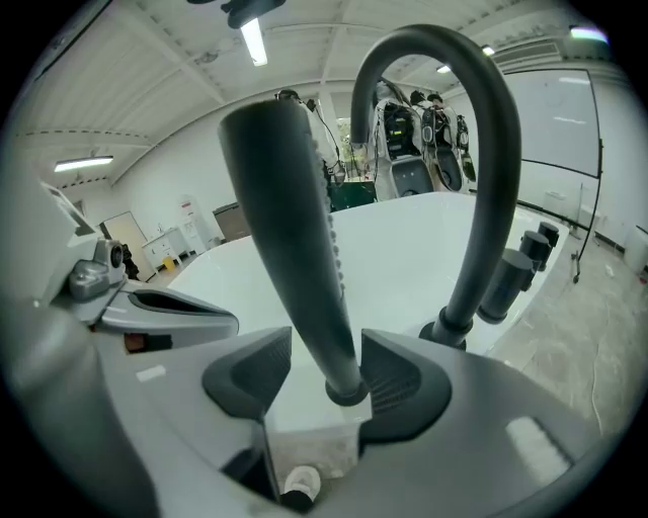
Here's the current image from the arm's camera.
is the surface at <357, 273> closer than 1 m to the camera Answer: Yes
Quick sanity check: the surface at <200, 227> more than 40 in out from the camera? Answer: Yes
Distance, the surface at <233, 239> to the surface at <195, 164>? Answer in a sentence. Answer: The distance from the surface at <233, 239> to the surface at <195, 164> is 1748 mm.
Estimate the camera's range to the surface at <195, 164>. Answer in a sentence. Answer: The camera is separated from the surface at <195, 164> by 2188 mm.
